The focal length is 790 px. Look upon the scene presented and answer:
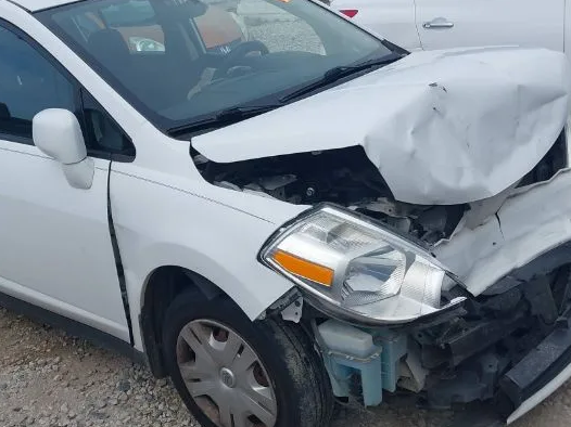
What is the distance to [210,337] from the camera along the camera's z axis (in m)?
2.77

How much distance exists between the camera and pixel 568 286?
9.78ft

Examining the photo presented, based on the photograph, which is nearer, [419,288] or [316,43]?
[419,288]

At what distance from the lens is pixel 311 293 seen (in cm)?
239

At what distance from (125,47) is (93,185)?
613 mm

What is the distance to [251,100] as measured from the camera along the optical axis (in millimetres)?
3094

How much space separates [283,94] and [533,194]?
1022 mm

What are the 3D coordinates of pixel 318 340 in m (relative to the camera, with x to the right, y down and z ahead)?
(0.11, 0.42, 2.57)

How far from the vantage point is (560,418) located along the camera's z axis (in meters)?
2.90

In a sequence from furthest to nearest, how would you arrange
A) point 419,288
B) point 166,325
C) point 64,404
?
1. point 64,404
2. point 166,325
3. point 419,288

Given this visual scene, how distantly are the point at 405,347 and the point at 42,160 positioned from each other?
1.61 m

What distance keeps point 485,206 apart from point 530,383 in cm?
62

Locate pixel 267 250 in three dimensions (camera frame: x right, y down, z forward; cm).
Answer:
(-6, 12, 244)

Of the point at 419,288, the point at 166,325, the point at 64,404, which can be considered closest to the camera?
the point at 419,288

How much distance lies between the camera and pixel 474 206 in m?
2.77

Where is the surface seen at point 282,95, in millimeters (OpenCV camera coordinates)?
(-12, -463, 3127)

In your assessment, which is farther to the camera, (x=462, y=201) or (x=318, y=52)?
(x=318, y=52)

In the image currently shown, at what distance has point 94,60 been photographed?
3.05 meters

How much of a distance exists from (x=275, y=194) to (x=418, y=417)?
1.03 m

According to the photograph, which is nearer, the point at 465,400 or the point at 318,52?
the point at 465,400

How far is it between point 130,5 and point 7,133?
0.77 metres

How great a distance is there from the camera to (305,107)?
2.89 m

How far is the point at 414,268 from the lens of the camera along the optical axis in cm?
242
